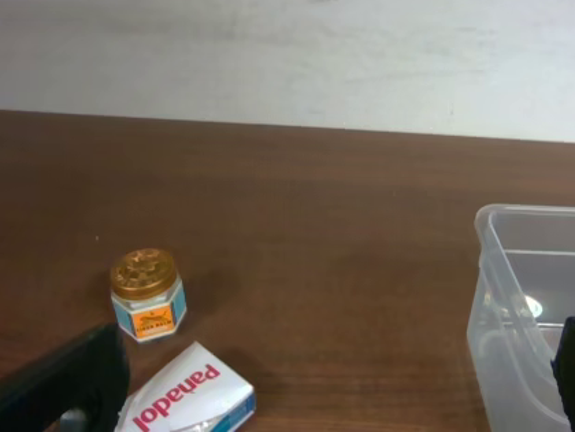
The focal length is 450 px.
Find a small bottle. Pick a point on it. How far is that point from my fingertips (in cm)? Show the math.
Where the fingertips would meet: at (342, 343), depth ≈ 9.5 cm
Small bottle: at (148, 301), depth ≈ 27.2 cm
Ahead = object depth - fingertip depth = 27.2 - 9.5 = 17.7 cm
Right of the fingertips ≈ -12.1 cm
Down from the fingertips ≈ 3.7 cm
Straight-line distance = √(ahead² + right² + down²) = √(17.7² + (-12.1)² + 3.7²) = 21.8 cm
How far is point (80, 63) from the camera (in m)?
0.590
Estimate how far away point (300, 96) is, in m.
0.612
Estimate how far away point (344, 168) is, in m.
0.529
